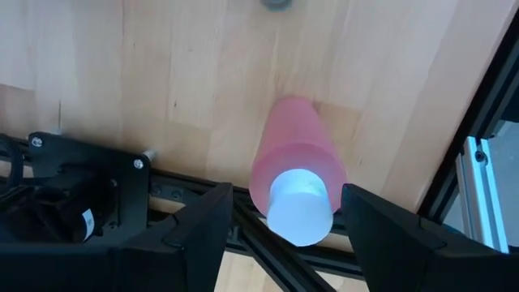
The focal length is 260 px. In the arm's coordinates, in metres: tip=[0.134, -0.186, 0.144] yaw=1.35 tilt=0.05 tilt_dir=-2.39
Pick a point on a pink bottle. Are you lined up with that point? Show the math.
Pink bottle: pixel (298, 178)
Going straight down, the gripper lands at: (286, 194)
Offset right in the picture ≈ 0.006 m
Offset up in the picture ≈ 0.005 m
Picture right, in the arm's axes = (cos(yaw), sin(yaw)) = (cos(1.35), sin(1.35)) = (0.219, 0.976)
Picture up, in the arm's axes = (-sin(yaw), cos(yaw)) = (-0.976, 0.219)
Move = offset right · picture right + offset up · picture up = 0.006 · (0.219, 0.976) + 0.005 · (-0.976, 0.219) = (-0.004, 0.007) m
Target = tip + move = (0.134, -0.186) + (-0.004, 0.007) = (0.130, -0.179) m
Length of the move = √((-0.004)² + 0.007²) = 0.008 m
Lined up (within 0.02 m)? 0.008 < 0.02, so yes
